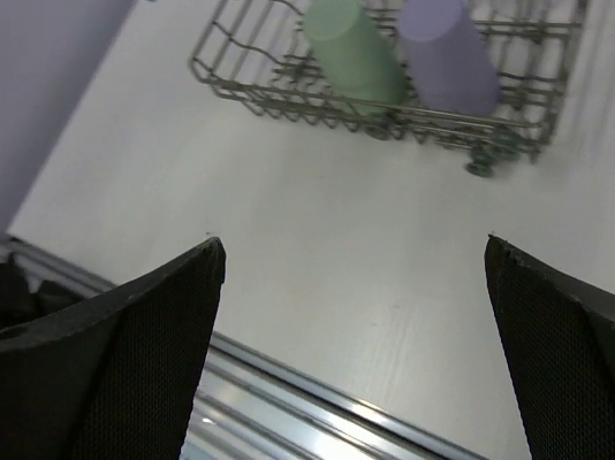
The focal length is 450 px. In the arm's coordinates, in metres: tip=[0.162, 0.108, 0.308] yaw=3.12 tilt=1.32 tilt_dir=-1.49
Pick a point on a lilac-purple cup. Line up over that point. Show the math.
Lilac-purple cup: at (454, 74)
Spot straight below the gripper: (488, 338)
Offset right in the image ≈ 0.012 m (as if seen from straight overhead; perspective puts the point's pixel left of the landing spot)
Offset up in the image ≈ 0.219 m
Image right, in the arm's axes = (cos(yaw), sin(yaw)) = (cos(3.12), sin(3.12)) = (-1.000, 0.022)
Image up, in the arm's axes = (-sin(yaw), cos(yaw)) = (-0.022, -1.000)
Move = offset right × image right + offset up × image up = 0.012 × (-1.000, 0.022) + 0.219 × (-0.022, -1.000) = (-0.017, -0.219) m
New position = tip + move = (0.162, 0.108) + (-0.017, -0.219) = (0.145, -0.111) m
Distance to move = √((-0.017)² + (-0.219)²) = 0.220 m
Lined up before moving (within 0.02 m)? 0.220 ≥ 0.02, so no
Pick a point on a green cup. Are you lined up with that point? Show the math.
Green cup: at (358, 63)
Spot straight below the gripper: (488, 338)
Offset right in the image ≈ -0.079 m
Offset up in the image ≈ 0.254 m
Image right, in the arm's axes = (cos(yaw), sin(yaw)) = (cos(3.12), sin(3.12)) = (-1.000, 0.022)
Image up, in the arm's axes = (-sin(yaw), cos(yaw)) = (-0.022, -1.000)
Move = offset right × image right + offset up × image up = -0.079 × (-1.000, 0.022) + 0.254 × (-0.022, -1.000) = (0.073, -0.256) m
New position = tip + move = (0.162, 0.108) + (0.073, -0.256) = (0.235, -0.148) m
Distance to move = √(0.073² + (-0.256)²) = 0.266 m
Lined up (within 0.02 m)? 0.266 ≥ 0.02, so no
